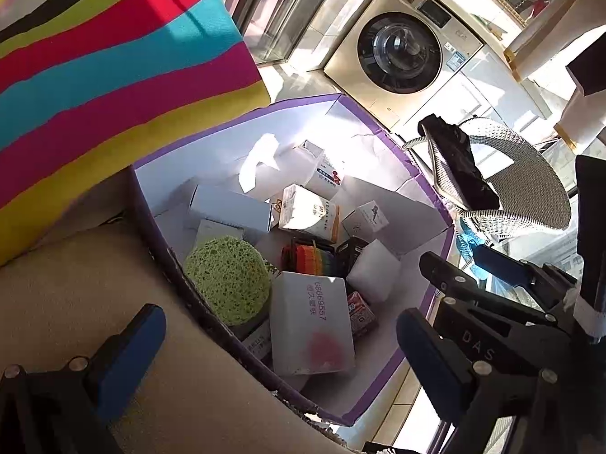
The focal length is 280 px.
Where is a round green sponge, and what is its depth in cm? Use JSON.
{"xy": [227, 269], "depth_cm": 25.3}
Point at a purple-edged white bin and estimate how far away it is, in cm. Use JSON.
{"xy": [249, 156], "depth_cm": 32.6}
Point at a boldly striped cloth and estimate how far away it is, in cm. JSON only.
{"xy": [133, 60], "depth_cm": 16.9}
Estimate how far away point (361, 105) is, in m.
1.544
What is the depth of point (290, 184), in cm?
37.9
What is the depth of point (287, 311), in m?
0.231
